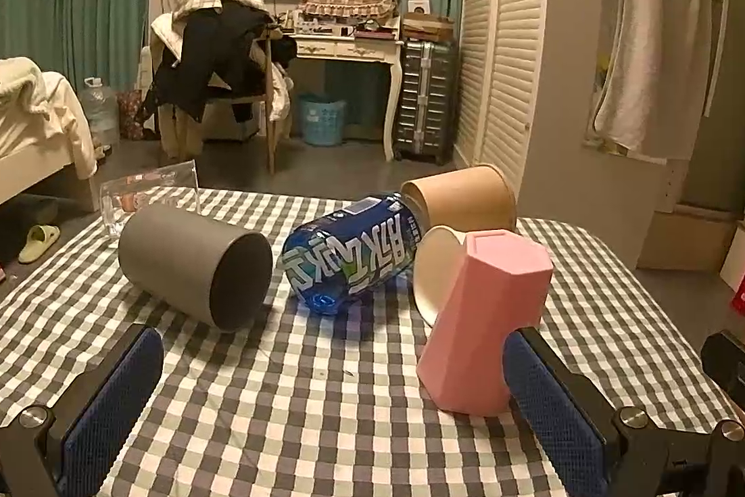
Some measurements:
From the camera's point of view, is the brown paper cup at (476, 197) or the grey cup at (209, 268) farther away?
brown paper cup
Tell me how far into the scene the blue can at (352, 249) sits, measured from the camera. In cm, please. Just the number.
27.1
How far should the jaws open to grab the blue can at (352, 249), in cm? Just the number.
5.9
